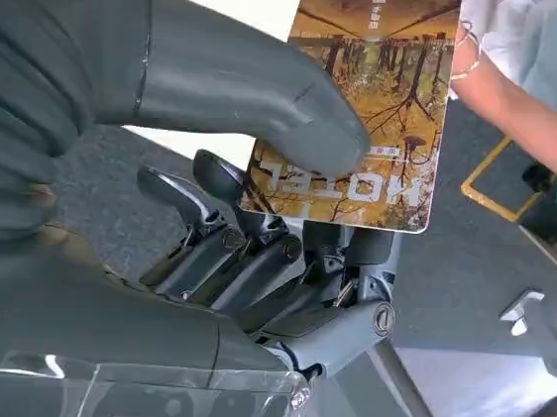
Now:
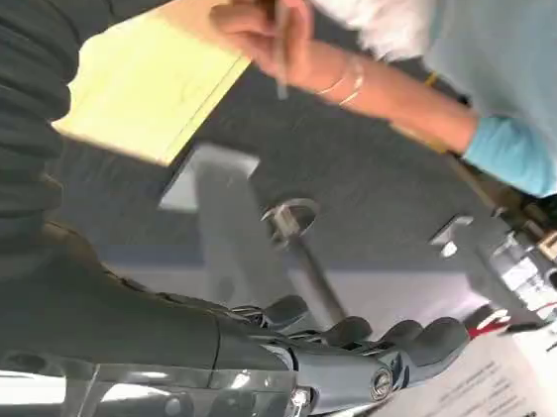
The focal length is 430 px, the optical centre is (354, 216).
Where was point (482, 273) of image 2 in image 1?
out of view
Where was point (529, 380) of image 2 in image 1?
out of view
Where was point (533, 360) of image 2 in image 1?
out of view
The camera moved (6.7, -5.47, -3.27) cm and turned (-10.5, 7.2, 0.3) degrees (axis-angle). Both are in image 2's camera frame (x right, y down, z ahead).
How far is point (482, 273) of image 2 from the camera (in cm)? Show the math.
Same point in image 1: out of view, so can't triangulate
Depth by eye ≈ 320.4 cm
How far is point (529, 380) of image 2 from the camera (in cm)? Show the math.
Same point in image 1: out of view, so can't triangulate
Depth by eye ≈ 661.7 cm
